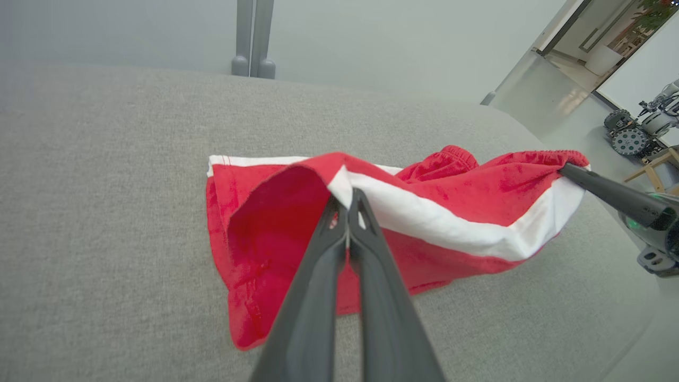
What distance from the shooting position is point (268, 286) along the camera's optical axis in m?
0.174

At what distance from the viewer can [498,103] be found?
194.0 cm

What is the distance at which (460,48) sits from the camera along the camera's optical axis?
2.810 ft

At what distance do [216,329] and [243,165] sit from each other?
0.450 ft

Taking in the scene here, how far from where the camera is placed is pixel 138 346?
0.153 meters

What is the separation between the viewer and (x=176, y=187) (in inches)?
8.72

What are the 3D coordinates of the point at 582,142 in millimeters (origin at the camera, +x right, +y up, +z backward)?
(1956, 320, -2015)

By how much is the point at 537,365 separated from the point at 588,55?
5230 millimetres

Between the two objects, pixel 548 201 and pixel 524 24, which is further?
pixel 524 24

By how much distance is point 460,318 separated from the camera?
23.5 centimetres

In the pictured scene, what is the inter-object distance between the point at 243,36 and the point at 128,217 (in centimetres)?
56.1

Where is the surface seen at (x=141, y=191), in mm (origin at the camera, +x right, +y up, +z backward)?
(-162, -8, -209)

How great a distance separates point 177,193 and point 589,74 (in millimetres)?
5076

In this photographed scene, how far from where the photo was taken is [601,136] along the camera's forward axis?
2256mm

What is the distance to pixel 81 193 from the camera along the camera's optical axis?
0.636 ft

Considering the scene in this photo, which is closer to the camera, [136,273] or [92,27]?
[136,273]

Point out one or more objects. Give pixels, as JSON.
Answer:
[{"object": "wheeled machine", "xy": [636, 132]}]

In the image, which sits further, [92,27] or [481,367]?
[92,27]
